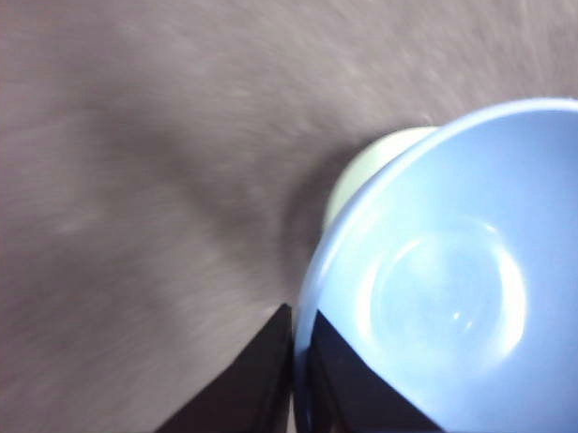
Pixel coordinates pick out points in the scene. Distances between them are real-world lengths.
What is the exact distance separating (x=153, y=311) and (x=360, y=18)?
1.018ft

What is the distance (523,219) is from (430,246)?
3.3 cm

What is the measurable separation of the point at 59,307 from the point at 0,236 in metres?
0.061

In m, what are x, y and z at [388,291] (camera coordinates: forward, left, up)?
(0.160, -0.038, -0.028)

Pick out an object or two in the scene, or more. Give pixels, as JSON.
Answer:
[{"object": "green plate", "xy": [362, 171]}]

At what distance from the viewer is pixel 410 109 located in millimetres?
370

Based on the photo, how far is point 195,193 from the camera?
313 mm

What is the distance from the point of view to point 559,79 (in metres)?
0.414

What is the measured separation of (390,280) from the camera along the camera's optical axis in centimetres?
16.1

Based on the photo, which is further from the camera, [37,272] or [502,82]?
[502,82]

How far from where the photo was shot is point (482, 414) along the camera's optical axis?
15.2cm

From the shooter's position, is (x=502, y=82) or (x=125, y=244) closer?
(x=125, y=244)

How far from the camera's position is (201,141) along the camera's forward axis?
12.83 inches

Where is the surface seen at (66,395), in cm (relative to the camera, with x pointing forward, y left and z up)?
(26.0, 13.4, -10.8)

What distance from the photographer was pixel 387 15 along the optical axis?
1.309 ft

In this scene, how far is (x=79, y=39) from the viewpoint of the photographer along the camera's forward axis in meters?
0.333

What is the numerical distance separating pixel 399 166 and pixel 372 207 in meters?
0.037

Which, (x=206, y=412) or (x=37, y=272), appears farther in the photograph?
(x=37, y=272)
